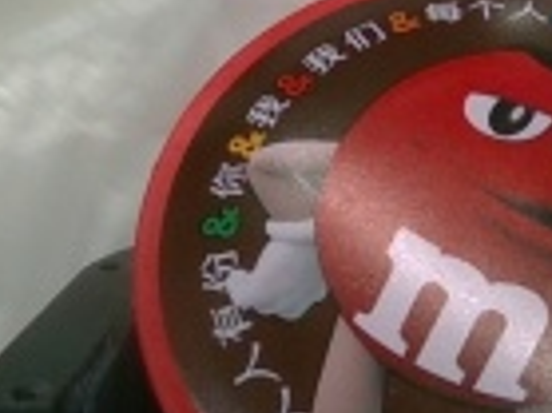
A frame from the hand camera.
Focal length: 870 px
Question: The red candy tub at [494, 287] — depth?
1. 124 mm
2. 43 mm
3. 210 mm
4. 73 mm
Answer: 4

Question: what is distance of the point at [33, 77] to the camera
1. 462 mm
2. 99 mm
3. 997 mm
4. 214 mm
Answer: 4

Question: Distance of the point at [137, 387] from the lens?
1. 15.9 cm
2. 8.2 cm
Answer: 2

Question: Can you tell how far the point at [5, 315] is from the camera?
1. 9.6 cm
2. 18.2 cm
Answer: 2

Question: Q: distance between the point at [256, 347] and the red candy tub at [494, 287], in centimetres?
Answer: 2.1 cm.

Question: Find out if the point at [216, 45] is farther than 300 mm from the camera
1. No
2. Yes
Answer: 1

